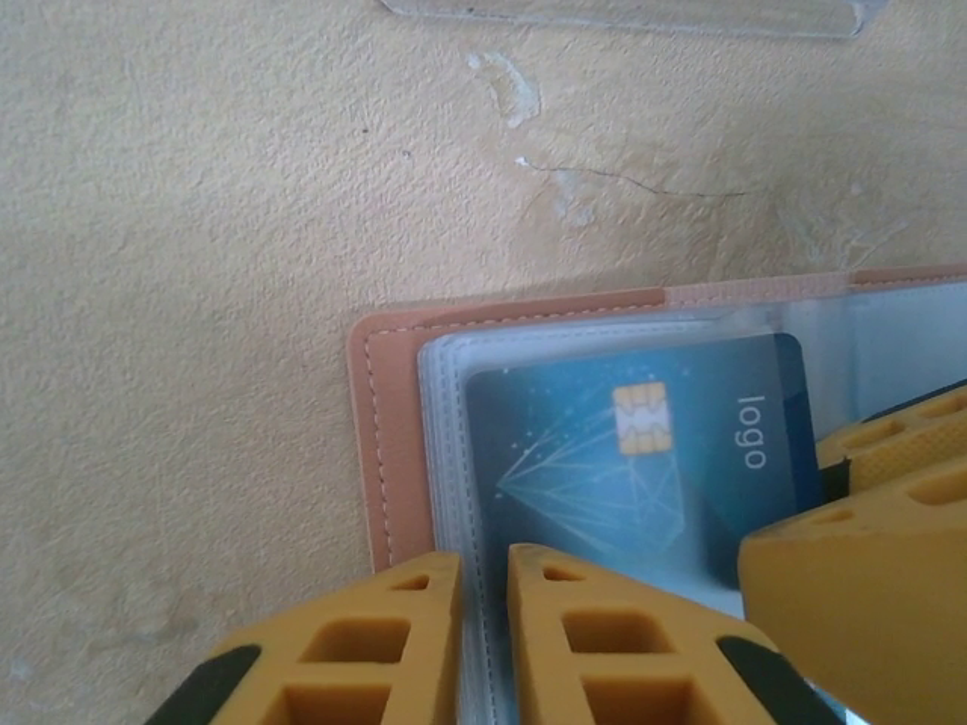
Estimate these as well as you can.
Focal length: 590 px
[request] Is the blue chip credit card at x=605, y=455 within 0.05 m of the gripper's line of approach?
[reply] yep
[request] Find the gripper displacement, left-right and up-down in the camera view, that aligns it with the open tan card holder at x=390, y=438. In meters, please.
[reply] left by 0.015 m, then up by 0.017 m
